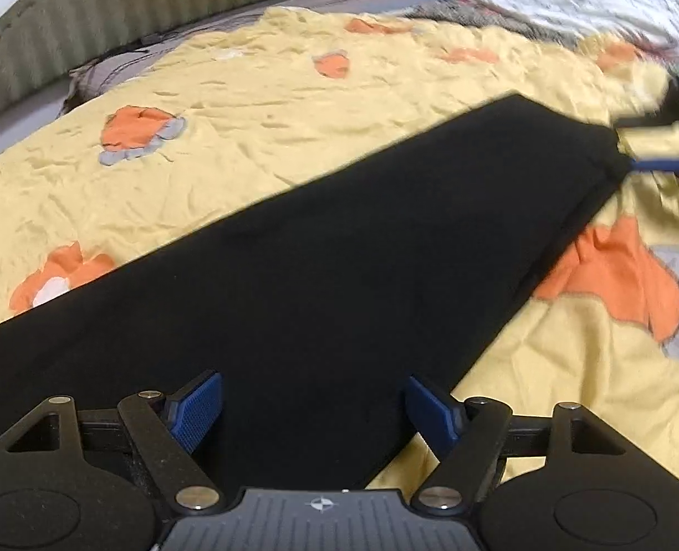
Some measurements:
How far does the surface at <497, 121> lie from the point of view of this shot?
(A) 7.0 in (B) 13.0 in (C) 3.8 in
B
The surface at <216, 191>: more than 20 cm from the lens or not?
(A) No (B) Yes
B
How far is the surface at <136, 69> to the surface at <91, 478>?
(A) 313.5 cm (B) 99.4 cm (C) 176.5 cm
B
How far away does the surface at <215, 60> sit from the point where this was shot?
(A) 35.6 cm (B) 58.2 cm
B
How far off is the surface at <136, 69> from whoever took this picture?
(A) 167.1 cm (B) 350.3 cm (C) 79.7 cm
C
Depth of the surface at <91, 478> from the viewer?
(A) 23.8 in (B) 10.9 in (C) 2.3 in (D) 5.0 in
C
